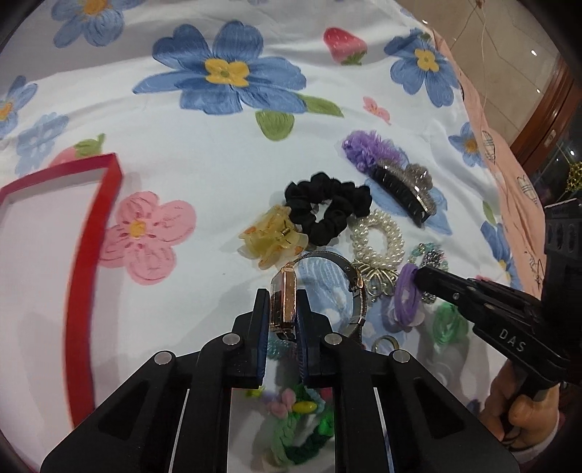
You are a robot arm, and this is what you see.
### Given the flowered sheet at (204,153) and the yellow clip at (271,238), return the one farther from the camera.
flowered sheet

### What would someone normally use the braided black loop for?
It looks like a hair tie, used to hold hair back in a ponytail or bun.

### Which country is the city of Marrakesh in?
Morocco

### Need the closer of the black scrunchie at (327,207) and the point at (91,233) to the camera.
point at (91,233)

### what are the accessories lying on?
White fabric with a floral print

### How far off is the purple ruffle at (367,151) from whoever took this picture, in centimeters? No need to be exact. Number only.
24

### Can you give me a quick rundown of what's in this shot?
A loose pile of hair ties and small accessories is spread out in the middle, including a braided black one, some pearly beads and a few colourful pieces. A white tray or box with a red rim is on the left. Black gripper parts reach in from the bottom, and a hand is partly visible at the lower right.

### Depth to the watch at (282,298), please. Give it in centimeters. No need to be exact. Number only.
11

